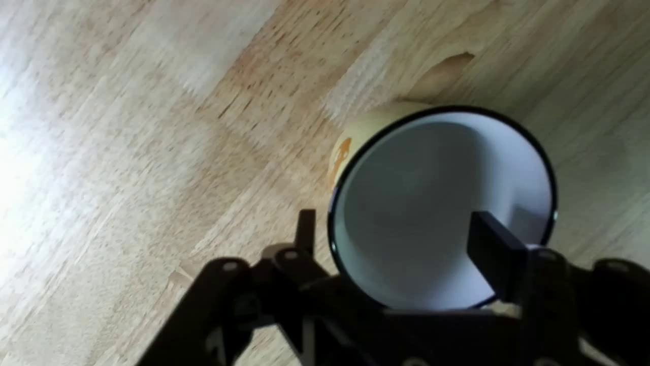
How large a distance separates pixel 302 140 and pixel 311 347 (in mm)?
145

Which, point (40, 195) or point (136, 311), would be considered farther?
point (136, 311)

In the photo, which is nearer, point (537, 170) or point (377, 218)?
point (537, 170)

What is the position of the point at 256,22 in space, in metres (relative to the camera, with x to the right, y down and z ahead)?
(-0.039, -0.090, 0.206)

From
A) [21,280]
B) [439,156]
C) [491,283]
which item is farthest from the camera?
[21,280]

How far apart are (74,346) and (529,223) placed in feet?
0.99

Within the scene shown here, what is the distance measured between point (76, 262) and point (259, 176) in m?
0.13

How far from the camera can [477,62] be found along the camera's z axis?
0.22 m

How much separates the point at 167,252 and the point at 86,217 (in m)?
0.05

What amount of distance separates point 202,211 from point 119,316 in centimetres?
10.0

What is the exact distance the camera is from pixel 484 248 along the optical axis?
0.15 m

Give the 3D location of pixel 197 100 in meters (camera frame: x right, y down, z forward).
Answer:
(-0.076, -0.049, 0.217)

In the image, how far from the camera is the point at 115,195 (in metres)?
0.23

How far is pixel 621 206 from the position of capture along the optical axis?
0.25m

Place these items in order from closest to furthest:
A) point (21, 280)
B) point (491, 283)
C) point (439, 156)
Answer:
point (491, 283), point (439, 156), point (21, 280)

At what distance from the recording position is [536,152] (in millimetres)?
150

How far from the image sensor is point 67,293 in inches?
9.83

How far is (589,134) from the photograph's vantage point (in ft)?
0.78

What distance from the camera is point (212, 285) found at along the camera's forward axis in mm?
103

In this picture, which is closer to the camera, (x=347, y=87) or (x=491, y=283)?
(x=491, y=283)

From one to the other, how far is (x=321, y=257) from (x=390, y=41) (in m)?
0.14

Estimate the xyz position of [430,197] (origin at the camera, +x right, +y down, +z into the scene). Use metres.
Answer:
(0.063, 0.008, 0.229)

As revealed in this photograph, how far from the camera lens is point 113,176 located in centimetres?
22.7
